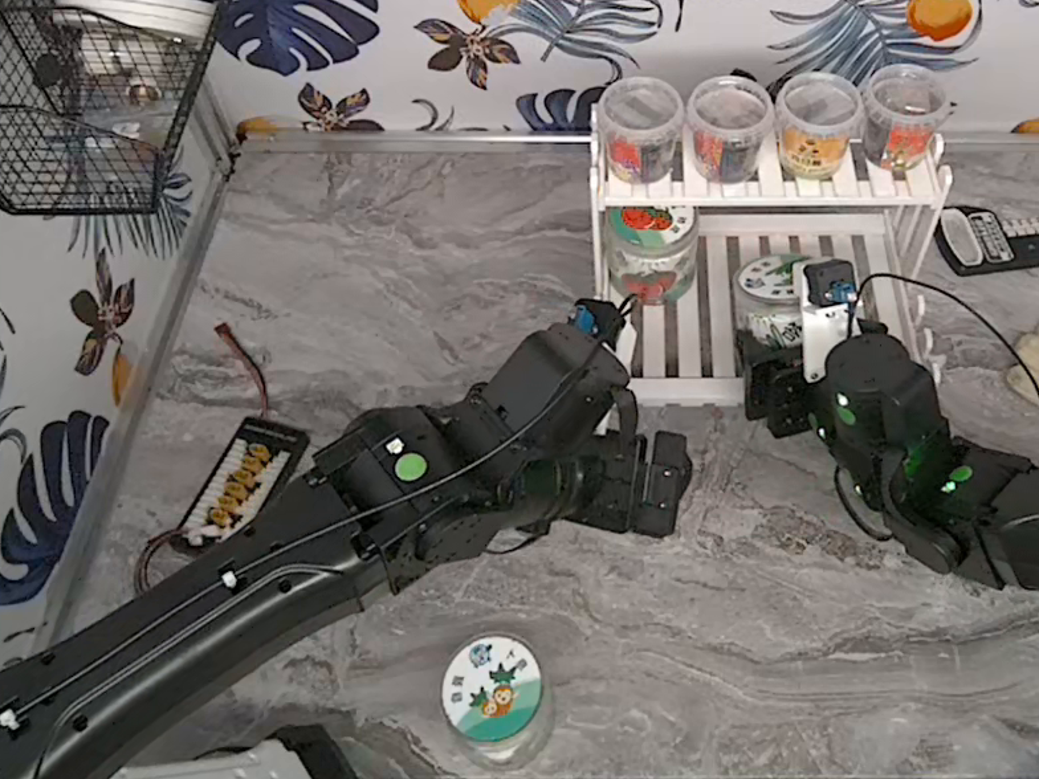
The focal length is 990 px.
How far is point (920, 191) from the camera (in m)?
0.820
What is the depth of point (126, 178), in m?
0.775
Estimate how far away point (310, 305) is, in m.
1.093
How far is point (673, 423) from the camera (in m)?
0.992
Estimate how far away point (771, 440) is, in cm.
98.6
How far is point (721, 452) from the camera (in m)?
0.978
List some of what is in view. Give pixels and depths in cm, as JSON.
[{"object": "clear jar", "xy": [819, 115], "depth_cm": 79.2}, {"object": "black remote control", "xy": [968, 239], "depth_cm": 113.7}, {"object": "white bowl in basket", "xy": [147, 20], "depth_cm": 80.9}]
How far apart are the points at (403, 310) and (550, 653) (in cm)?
40.6
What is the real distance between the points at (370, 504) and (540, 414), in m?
0.100
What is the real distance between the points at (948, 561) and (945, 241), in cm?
56.4
